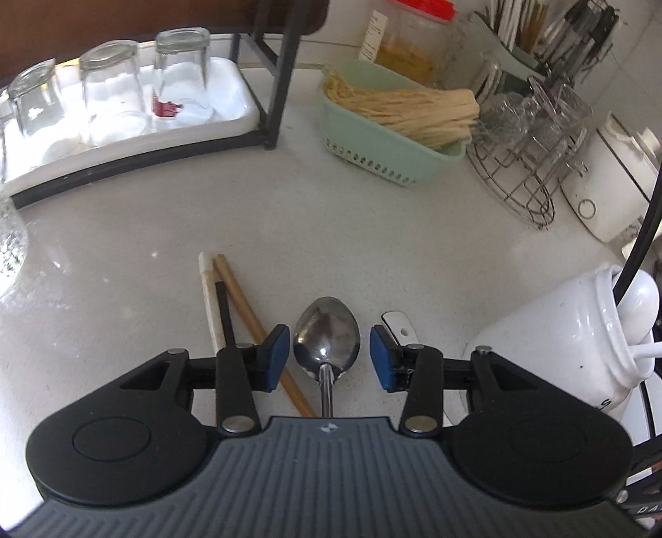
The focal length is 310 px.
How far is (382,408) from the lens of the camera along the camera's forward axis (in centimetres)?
17.2

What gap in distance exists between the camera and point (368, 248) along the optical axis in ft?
0.76

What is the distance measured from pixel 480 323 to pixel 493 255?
0.08 m

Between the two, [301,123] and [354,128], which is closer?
[354,128]

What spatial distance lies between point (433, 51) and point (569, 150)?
269 mm

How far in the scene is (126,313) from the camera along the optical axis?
0.515ft

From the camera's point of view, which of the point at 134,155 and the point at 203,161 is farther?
the point at 203,161

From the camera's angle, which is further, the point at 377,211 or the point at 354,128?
the point at 377,211

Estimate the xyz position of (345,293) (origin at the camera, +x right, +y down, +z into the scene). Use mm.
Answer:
(10, 22, 208)

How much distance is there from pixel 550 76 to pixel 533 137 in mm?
194

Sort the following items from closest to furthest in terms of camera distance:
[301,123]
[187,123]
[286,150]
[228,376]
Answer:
[228,376] < [187,123] < [286,150] < [301,123]

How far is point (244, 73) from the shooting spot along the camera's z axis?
326 millimetres

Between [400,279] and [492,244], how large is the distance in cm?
12.7

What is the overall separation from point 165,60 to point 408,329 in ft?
0.91

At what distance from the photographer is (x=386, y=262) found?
0.757 feet

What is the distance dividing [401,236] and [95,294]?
23.1 cm

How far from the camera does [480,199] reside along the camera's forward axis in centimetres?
31.6

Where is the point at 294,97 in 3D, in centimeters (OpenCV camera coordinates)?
(-4.2, -18.7, 32.0)

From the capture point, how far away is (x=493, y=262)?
26.7 centimetres

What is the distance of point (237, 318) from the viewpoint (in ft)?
0.58

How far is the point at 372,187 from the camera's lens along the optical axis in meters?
0.27

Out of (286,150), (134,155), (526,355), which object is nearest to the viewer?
(526,355)

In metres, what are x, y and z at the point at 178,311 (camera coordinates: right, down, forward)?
(-0.092, 0.031, 0.168)
